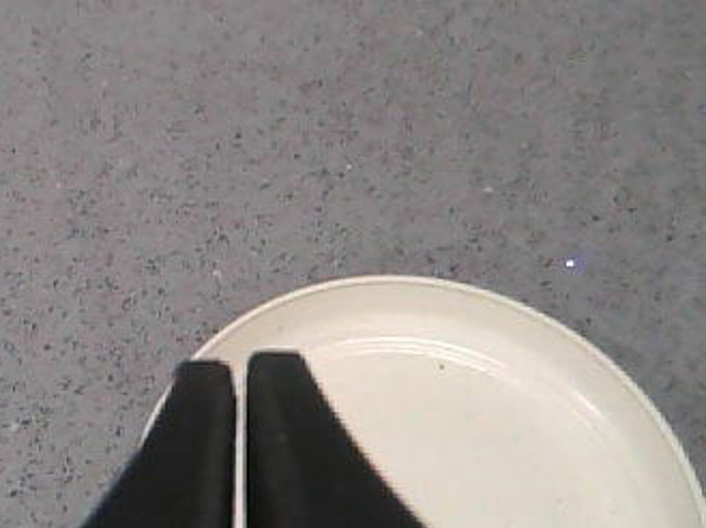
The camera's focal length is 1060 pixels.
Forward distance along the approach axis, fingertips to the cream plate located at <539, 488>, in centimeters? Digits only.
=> 21.0
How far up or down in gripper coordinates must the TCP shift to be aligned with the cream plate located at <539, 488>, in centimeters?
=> down by 17.9
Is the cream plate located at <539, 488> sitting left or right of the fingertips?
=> right
